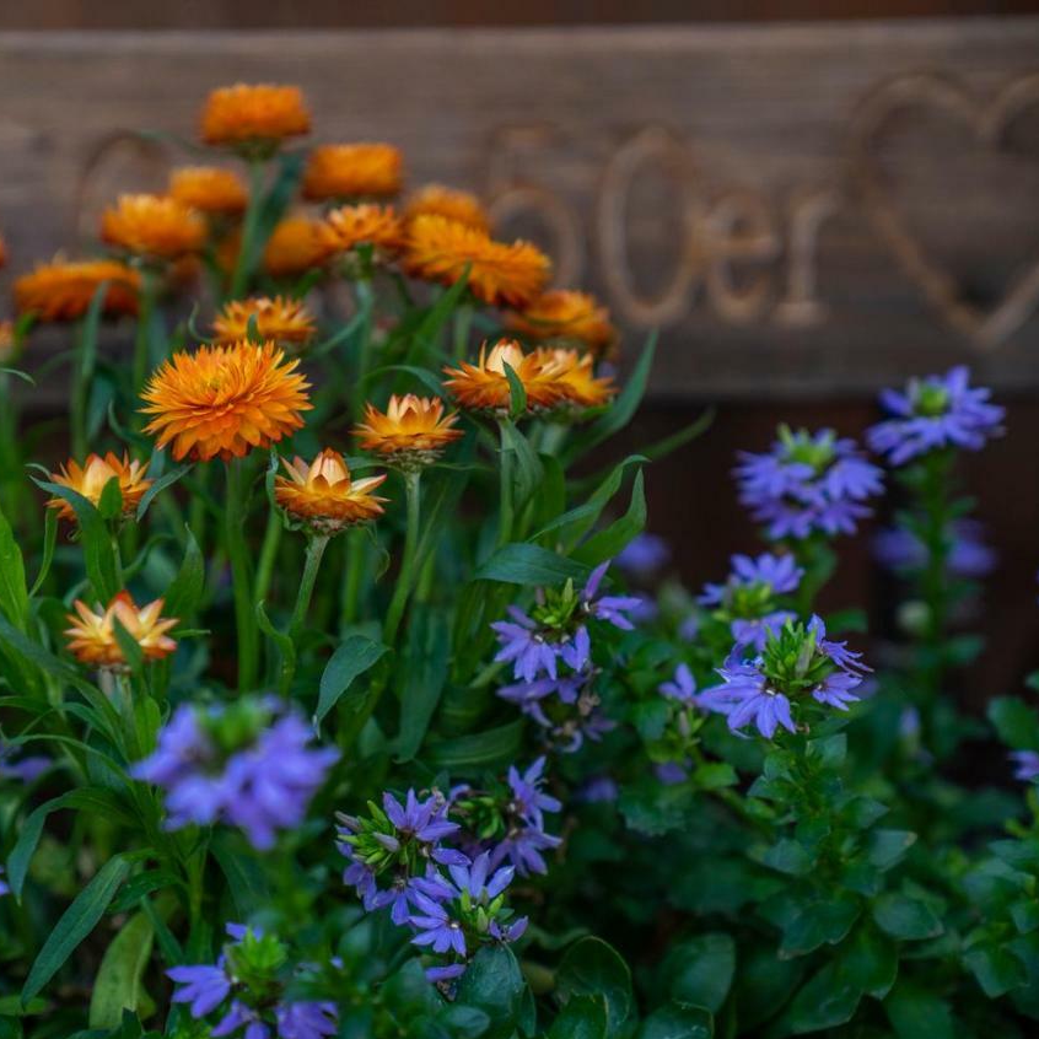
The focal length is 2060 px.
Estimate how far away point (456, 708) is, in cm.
60.7
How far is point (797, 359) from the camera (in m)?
0.873
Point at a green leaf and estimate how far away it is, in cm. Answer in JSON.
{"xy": [75, 924], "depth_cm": 55.0}
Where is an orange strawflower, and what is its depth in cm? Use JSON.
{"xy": [225, 402], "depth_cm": 53.3}
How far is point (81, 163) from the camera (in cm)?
85.1
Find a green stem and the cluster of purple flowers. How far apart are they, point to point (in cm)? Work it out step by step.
Green stem: at (241, 576), depth ≈ 59.3 cm
Cluster of purple flowers: at (237, 768), depth ≈ 43.1 cm
Offset across the image ≈ 3.6 cm
Depth offset = 59.3 − 43.1 = 16.2 cm
Total distance = √(offset across the image² + depth offset²) = √(3.6² + 16.2²) = 16.6 cm
